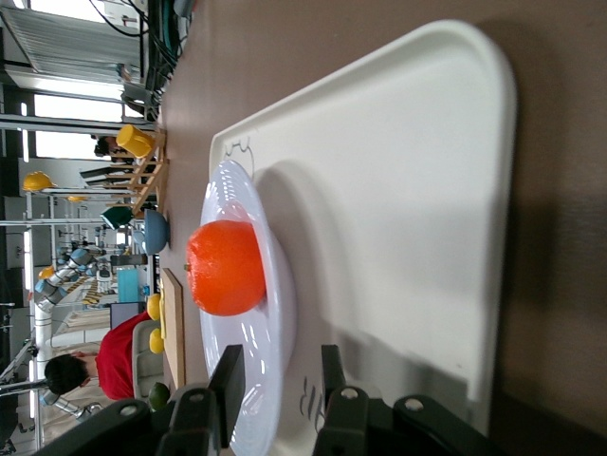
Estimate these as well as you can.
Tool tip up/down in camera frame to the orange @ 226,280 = up
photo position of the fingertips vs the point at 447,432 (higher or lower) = higher
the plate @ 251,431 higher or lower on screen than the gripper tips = lower
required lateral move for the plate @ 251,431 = left
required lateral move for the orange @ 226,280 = left
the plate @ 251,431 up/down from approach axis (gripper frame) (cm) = down: 7.4
